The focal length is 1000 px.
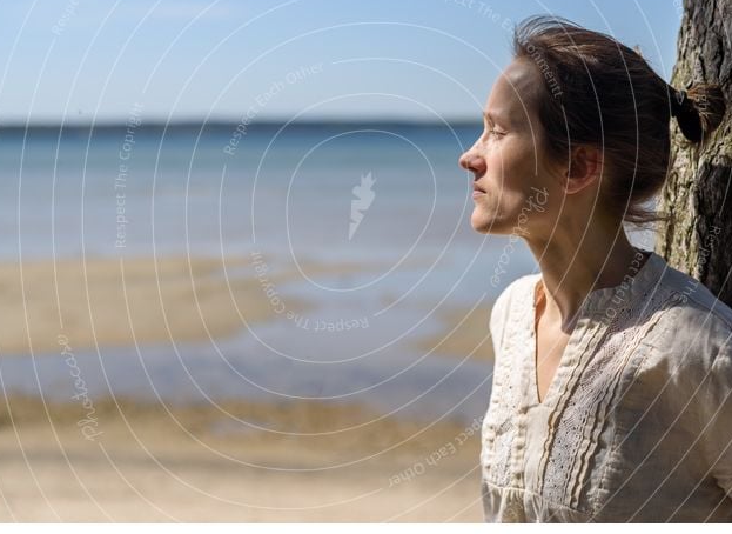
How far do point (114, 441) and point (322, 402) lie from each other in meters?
0.86

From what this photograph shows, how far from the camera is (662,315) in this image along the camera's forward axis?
1.30 m

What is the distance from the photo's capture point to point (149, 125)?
10.2 meters

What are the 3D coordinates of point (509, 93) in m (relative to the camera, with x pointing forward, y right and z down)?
(1.39, 0.20, -0.24)

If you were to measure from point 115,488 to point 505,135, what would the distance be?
208 centimetres

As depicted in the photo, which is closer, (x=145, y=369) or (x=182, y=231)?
(x=145, y=369)

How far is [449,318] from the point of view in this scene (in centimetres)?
515

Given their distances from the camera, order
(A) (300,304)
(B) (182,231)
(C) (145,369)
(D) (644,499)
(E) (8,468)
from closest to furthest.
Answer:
(D) (644,499) → (E) (8,468) → (C) (145,369) → (A) (300,304) → (B) (182,231)

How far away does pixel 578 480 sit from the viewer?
133cm

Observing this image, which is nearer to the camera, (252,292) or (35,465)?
(35,465)

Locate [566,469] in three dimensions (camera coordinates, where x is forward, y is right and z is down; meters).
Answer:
(1.34, 0.27, 0.27)

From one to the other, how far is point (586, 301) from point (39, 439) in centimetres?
259

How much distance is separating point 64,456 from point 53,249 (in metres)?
3.45

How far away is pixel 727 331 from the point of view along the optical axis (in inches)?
49.6

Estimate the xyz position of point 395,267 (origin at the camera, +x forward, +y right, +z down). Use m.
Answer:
(5.72, 0.17, 0.00)

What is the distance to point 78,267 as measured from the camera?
6524 millimetres

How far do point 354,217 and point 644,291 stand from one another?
19.3 ft

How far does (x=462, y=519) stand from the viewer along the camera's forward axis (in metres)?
2.80

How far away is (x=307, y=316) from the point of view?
17.3ft

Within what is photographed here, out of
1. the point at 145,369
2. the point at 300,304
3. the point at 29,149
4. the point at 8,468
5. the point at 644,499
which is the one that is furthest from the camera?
the point at 29,149

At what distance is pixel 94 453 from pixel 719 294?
228 centimetres

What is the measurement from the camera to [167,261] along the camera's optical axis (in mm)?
6643

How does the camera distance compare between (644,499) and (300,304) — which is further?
(300,304)
